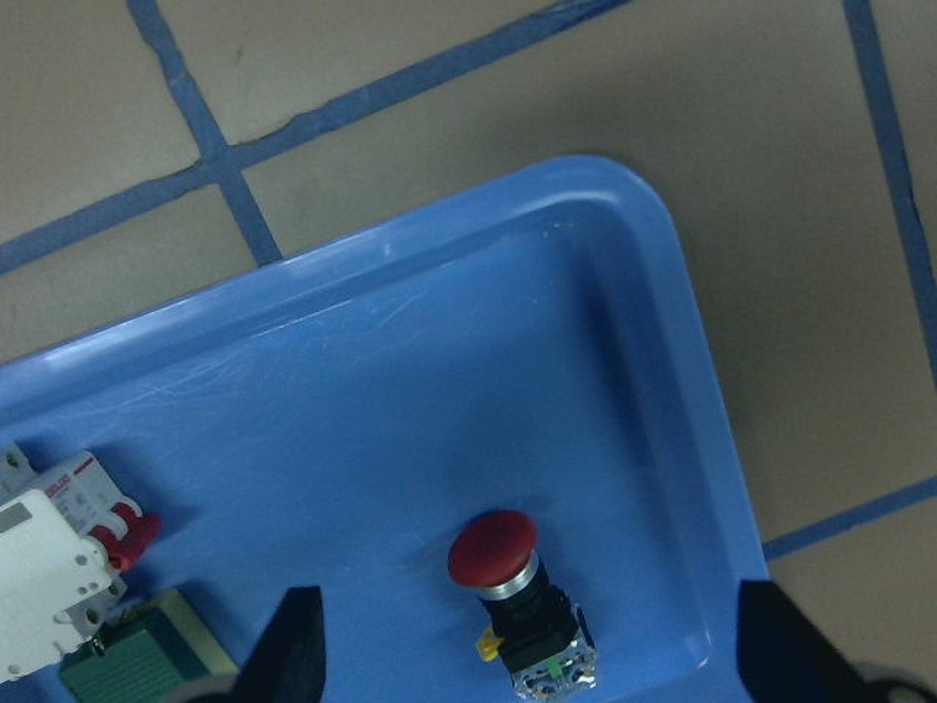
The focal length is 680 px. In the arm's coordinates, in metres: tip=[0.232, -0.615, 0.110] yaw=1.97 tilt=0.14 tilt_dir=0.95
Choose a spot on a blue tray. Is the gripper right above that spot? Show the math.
Blue tray: at (489, 350)
Where the gripper would land: (481, 424)
Offset right in the picture: about 0.003 m
Offset up in the picture: about 0.031 m
Picture right, in the arm's axes = (cos(yaw), sin(yaw)) = (cos(1.97), sin(1.97)) = (-0.389, 0.921)
Picture up, in the arm's axes = (-sin(yaw), cos(yaw)) = (-0.921, -0.389)
Move = offset right * picture right + offset up * picture up = 0.003 * (-0.389, 0.921) + 0.031 * (-0.921, -0.389) = (-0.030, -0.009) m
Target = tip + move = (0.232, -0.615) + (-0.030, -0.009) = (0.202, -0.624) m
Distance to move = sqrt((-0.030)^2 + (-0.009)^2) = 0.031 m
Lined up (within 0.02 m)? 0.031 >= 0.02, so no
